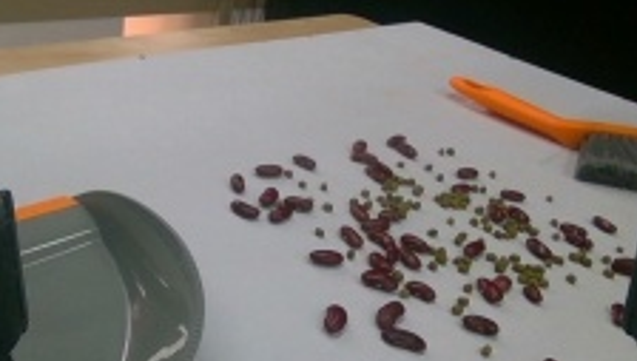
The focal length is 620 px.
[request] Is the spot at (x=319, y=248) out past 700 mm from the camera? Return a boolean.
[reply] False
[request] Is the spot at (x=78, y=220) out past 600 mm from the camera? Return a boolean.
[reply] False
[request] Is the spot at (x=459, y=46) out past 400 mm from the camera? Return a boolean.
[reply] True
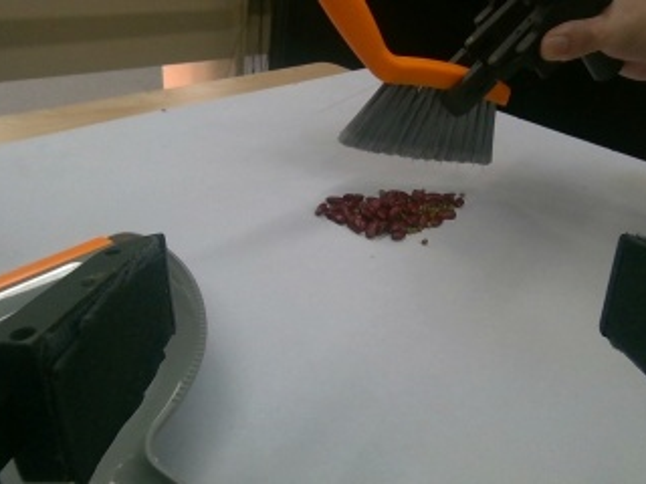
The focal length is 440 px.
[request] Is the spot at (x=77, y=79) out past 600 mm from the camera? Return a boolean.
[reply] True
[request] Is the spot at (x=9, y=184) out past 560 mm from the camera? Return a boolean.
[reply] False
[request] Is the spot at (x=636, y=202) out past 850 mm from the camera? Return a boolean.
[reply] False
